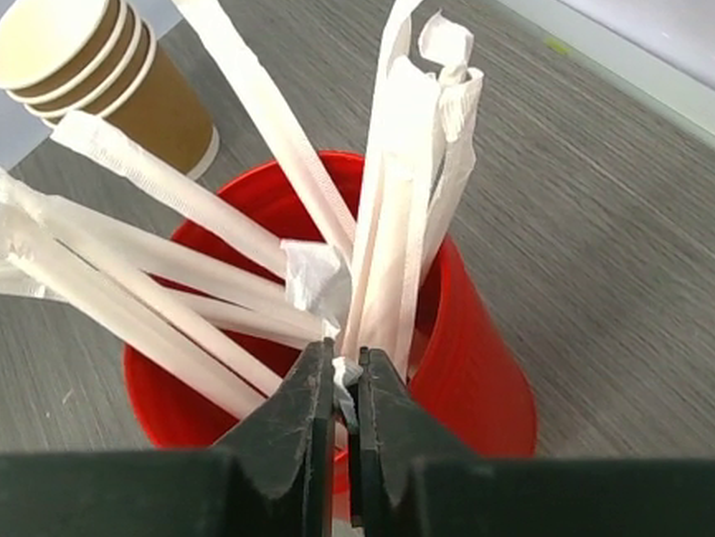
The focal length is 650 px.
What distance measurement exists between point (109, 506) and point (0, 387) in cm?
47.2

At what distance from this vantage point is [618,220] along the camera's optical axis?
31.7 cm

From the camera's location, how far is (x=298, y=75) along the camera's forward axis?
458 mm

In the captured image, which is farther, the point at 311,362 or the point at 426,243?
the point at 426,243

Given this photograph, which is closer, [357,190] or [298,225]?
[357,190]

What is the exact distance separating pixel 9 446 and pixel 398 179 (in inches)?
15.01

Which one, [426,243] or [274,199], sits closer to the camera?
[426,243]

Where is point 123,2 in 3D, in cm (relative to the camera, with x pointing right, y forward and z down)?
(-13.1, 36.2, -14.8)

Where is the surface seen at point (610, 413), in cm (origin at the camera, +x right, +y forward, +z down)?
(11.0, 27.9, 6.3)

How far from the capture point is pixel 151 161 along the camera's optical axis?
19.8cm

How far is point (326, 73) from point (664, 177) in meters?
0.23

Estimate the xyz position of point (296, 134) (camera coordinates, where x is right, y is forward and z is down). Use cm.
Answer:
(-1.8, 19.7, -4.0)

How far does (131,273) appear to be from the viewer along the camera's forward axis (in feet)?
0.61

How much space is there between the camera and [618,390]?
0.926 feet

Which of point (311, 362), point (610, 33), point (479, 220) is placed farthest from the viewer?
point (610, 33)

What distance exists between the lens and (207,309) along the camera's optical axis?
0.20 metres

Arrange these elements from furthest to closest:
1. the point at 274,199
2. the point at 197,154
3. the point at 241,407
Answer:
the point at 197,154
the point at 274,199
the point at 241,407

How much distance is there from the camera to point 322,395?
11.2cm

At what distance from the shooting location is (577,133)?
349 millimetres

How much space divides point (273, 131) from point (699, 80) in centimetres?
27.0

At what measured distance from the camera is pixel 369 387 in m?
0.11

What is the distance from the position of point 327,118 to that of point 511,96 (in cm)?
12.0

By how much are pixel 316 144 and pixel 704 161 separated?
0.23 meters
